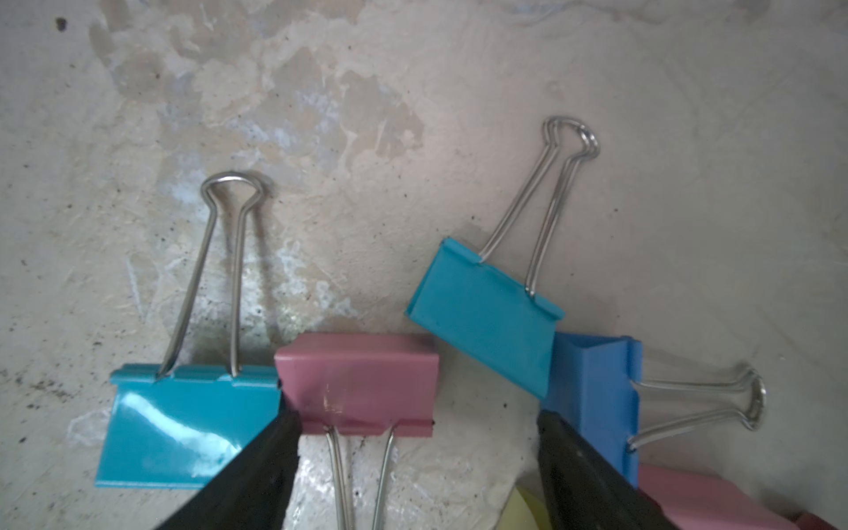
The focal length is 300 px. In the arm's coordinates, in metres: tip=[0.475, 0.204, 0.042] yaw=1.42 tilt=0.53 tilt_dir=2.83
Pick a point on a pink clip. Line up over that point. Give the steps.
Pink clip: pixel (358, 380)
Going straight down, the gripper lands at: (418, 421)
Offset right in the image: about -0.020 m
Offset up in the image: about 0.014 m
Image right, in the arm's axes = (cos(yaw), sin(yaw)) = (cos(1.42), sin(1.42)) = (0.150, 0.989)
Image up, in the arm's axes = (-sin(yaw), cos(yaw)) = (-0.989, 0.150)
Move = offset right * image right + offset up * image up = -0.020 * (0.150, 0.989) + 0.014 * (-0.989, 0.150) = (-0.017, -0.018) m
Target = tip + move = (0.475, 0.204) + (-0.017, -0.018) = (0.458, 0.186) m
Length of the move = sqrt((-0.017)^2 + (-0.018)^2) = 0.025 m
Lined up to begin with (within 0.02 m)? 0.025 >= 0.02, so no
